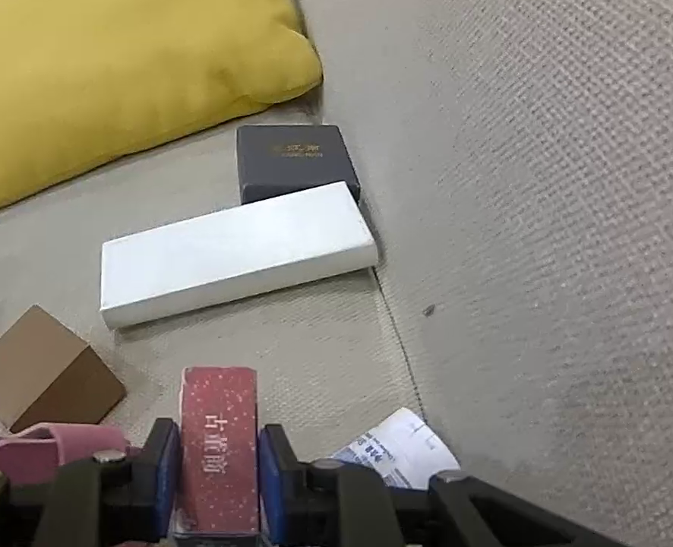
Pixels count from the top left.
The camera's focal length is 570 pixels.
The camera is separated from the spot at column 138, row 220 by 15.1 inches.
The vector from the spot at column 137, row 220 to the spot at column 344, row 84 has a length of 6.9 inches.
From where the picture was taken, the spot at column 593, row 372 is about 5.4 inches away.
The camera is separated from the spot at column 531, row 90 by 6.1 inches.
